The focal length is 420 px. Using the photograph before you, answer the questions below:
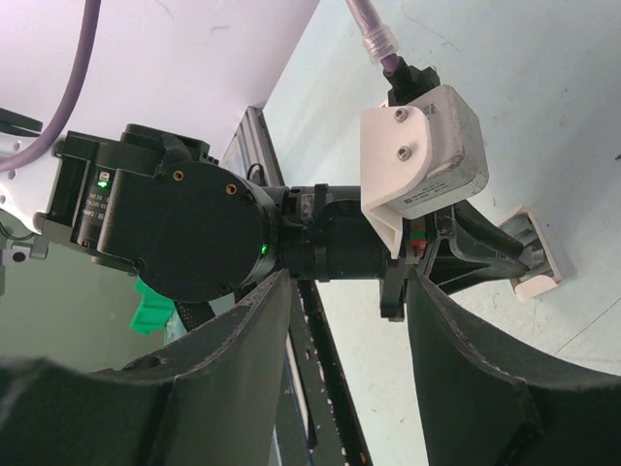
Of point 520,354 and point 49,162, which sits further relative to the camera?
point 49,162

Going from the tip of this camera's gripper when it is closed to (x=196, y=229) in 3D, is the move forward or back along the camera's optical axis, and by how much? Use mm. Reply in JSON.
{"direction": "forward", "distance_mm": 20}

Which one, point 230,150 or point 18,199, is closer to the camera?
point 18,199

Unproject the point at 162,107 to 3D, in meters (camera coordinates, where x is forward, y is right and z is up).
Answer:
(0.865, -0.293, 0.251)

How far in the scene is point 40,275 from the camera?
1.620 metres

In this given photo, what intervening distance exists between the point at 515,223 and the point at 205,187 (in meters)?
0.231

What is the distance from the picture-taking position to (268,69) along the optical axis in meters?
0.854

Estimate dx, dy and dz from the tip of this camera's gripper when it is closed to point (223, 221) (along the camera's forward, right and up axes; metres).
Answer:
(0.019, -0.047, 0.021)

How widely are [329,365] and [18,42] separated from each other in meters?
0.732

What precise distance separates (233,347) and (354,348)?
0.382 metres

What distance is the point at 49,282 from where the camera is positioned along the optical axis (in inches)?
64.65

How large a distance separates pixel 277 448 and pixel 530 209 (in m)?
0.417

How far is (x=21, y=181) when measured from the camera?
26.4 cm

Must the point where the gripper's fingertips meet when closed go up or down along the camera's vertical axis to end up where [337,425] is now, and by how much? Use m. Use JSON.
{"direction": "down", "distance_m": 0.187}

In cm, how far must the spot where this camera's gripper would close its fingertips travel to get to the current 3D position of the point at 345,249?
7.7

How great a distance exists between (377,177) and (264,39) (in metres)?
0.744

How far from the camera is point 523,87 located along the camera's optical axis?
327 millimetres

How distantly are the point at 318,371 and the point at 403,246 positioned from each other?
0.328m

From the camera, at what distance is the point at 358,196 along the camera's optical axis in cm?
23.4

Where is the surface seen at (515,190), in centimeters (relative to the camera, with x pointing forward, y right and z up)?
(31.5, 16.2, 3.3)

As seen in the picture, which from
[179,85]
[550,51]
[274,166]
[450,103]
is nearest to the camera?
[450,103]

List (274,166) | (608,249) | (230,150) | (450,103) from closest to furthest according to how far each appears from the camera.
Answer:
(450,103) → (608,249) → (274,166) → (230,150)

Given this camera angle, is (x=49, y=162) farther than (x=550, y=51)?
No

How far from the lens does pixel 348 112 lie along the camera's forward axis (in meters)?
0.556

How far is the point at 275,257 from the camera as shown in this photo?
20.6cm

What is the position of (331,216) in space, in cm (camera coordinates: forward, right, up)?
(22.6, 1.2, 0.9)

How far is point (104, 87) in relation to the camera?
0.817 meters
